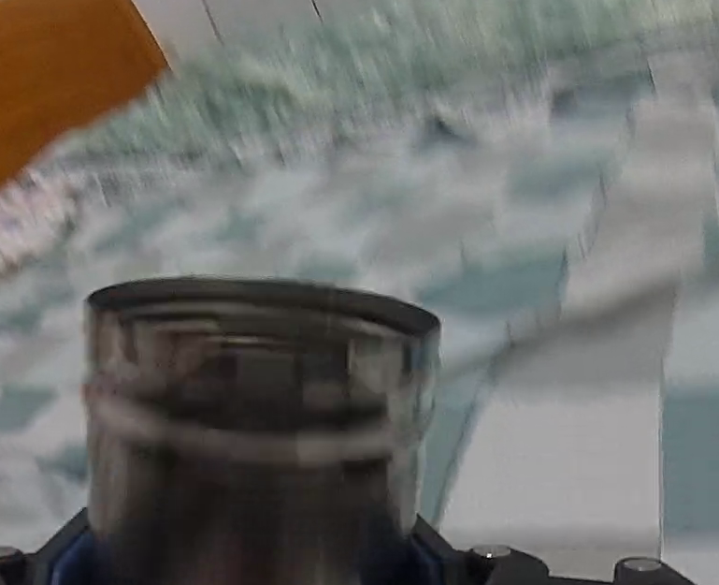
Compute the norm of the vector from point [708, 483] to point [279, 95]. Report lengths in cm. No need to be exact.
about 102cm
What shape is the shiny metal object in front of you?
Round, like a cylinder
How far into the scene is point [708, 483], counting from the camera? Report lengths in cm. No need to be exact.
about 26cm
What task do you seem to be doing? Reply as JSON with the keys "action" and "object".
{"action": "holding or moving", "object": "shiny metal container"}
From where this photo was taken, how far away is point [150, 477]? Report lengths in cm. No need to be exact.
about 9cm
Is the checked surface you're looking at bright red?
No, it isn't.
What's the distance between the steel cup at [253, 495] and the spot at [571, 205]? Report lengths in cm. No need to be exact.
about 52cm
